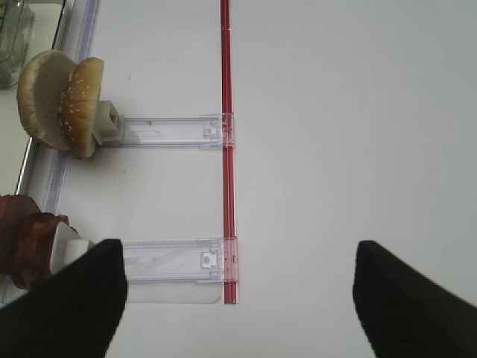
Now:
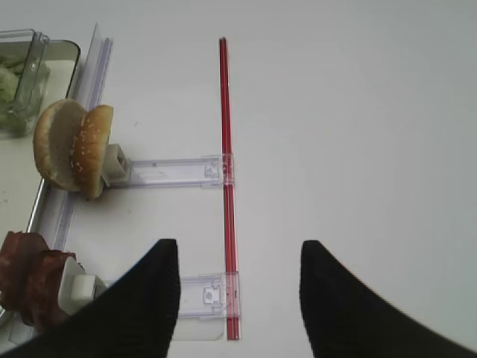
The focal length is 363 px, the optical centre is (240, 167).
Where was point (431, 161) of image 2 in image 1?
[442, 125]
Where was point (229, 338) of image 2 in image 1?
[226, 302]
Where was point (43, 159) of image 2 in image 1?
[29, 117]
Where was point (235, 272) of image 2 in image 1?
[234, 237]
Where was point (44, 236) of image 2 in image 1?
[34, 196]
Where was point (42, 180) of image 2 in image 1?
[30, 138]
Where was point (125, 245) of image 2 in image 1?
[120, 207]
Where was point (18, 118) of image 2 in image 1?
[1, 69]
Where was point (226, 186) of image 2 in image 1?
[225, 147]
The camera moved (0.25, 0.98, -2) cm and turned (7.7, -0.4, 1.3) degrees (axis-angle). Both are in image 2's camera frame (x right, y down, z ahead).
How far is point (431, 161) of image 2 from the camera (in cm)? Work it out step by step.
Same point in image 1: (442, 125)
Lens distortion: small
Corrected for the turn = (442, 125) rotated by (-7.7, 0.4, -1.3) degrees = (443, 169)
Shift in x = 443 - 431 = 12 px
Pixels from centre = 443 - 240 = 203 px
Depth = (focal length * move right - pixels from centre * move ahead) / shift = (363 * 0.25 - 203 * (-2)) / 12 = (90.75 - (-406)) / 12 = 496.75 / 12 = 41.4 cm
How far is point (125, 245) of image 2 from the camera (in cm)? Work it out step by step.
Same point in image 1: (120, 207)
Lens distortion: small
Corrected for the turn = (120, 207) rotated by (-7.7, 0.4, -1.3) degrees = (121, 260)
Shift in y = 260 - 245 = 15 px
Pixels from centre = 260 - 167 = 93 px
Depth = (focal length * move down - pixels from centre * move ahead) / shift = (363 * 0.98 - 93 * (-2)) / 15 = (355.74 - (-186)) / 15 = 541.74 / 15 = 36.1 cm
